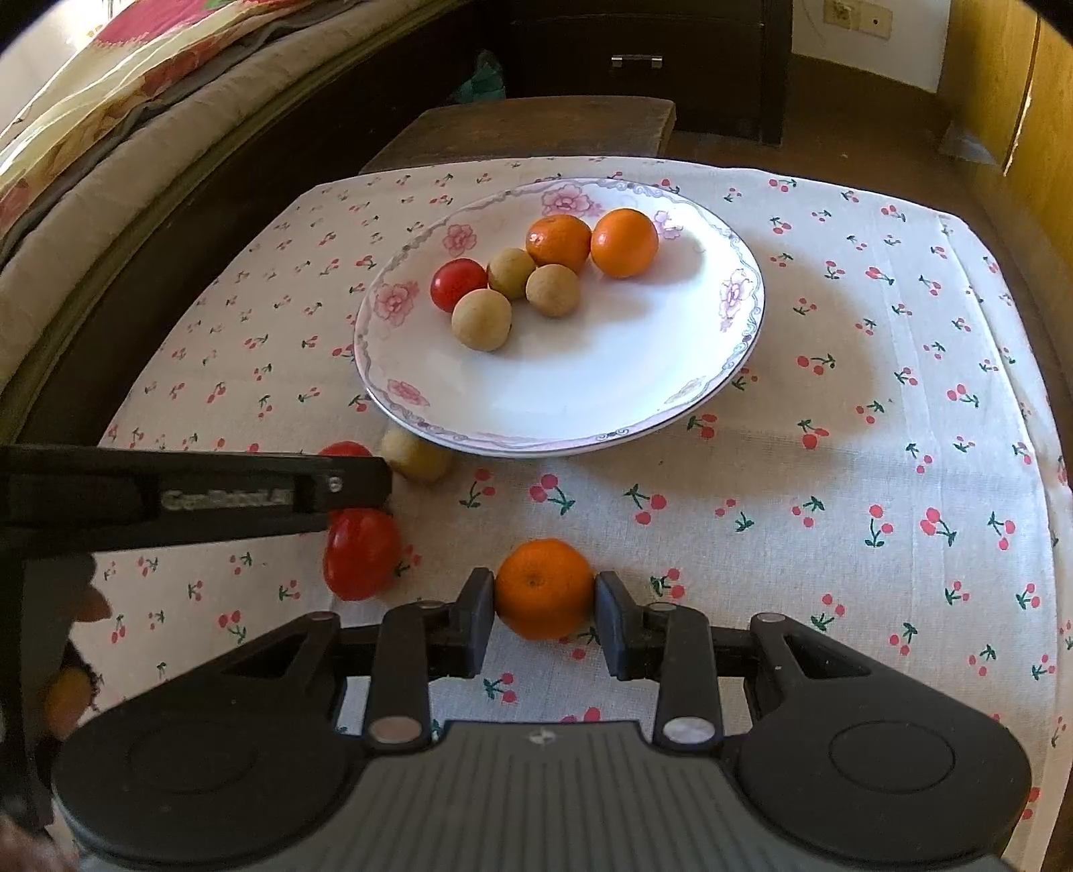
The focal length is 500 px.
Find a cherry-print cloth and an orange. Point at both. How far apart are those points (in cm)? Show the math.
Cherry-print cloth: at (873, 482), depth ≈ 16.8 cm
Orange: at (545, 588), depth ≈ 13.5 cm
Offset in the image plane ≈ 13.4 cm
Depth offset = 16.8 - 13.5 = 3.3 cm
Distance = √(offset in the image plane² + depth offset²) = √(13.4² + 3.3²) = 13.8 cm
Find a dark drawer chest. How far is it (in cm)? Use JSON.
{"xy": [717, 59], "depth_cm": 59.6}
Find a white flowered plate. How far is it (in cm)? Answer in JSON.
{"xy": [654, 343], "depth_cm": 21.2}
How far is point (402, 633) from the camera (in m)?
0.087
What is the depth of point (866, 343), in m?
0.199
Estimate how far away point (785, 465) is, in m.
0.180
